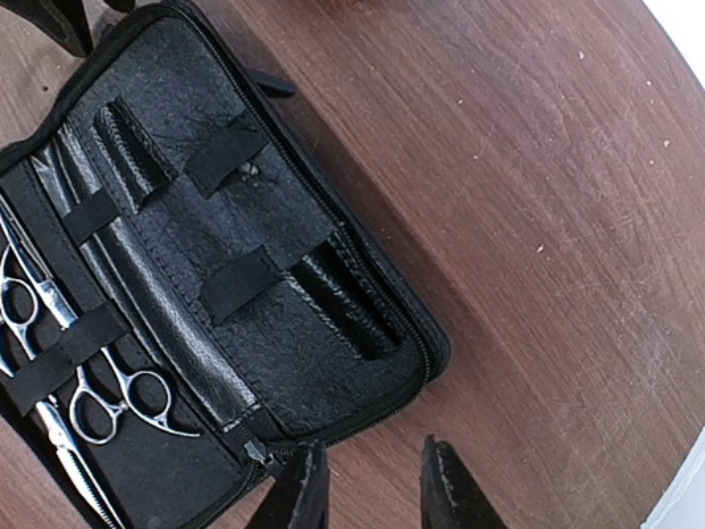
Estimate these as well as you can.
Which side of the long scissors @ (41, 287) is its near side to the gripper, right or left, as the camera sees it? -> right
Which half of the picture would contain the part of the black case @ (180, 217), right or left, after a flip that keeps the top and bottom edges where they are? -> right
